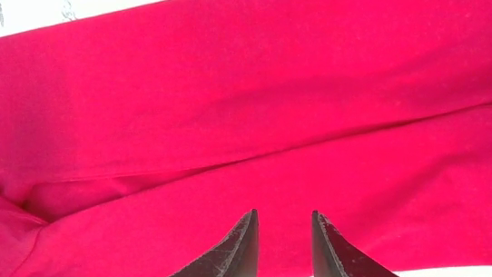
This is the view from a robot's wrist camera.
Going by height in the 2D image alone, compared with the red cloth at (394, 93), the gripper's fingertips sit lower.
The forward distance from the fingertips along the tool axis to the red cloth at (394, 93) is 0.11 m.
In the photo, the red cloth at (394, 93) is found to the right of the gripper.
